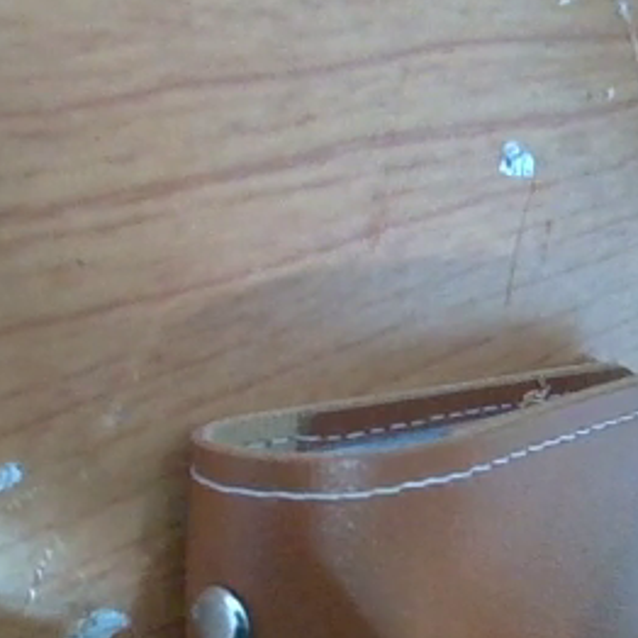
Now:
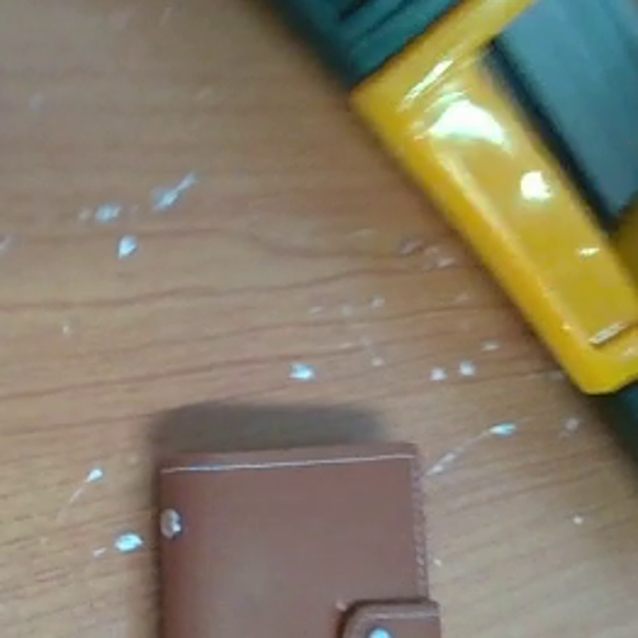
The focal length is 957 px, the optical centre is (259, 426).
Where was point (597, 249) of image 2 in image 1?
out of view
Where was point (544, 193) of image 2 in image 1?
out of view
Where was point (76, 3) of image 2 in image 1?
out of view
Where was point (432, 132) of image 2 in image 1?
out of view
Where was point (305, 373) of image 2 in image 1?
[532, 163]
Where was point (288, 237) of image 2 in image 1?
out of view
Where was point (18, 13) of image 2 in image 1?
out of view
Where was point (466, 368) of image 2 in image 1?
out of view
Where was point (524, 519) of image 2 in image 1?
out of view
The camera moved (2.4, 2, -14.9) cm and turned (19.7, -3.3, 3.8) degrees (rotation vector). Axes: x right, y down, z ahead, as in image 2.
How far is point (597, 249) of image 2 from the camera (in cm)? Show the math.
Match in image 1: out of view, so can't triangulate
Depth ≈ 26.7 cm
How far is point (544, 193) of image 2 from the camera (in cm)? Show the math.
Match in image 1: out of view, so can't triangulate
Depth ≈ 25.8 cm
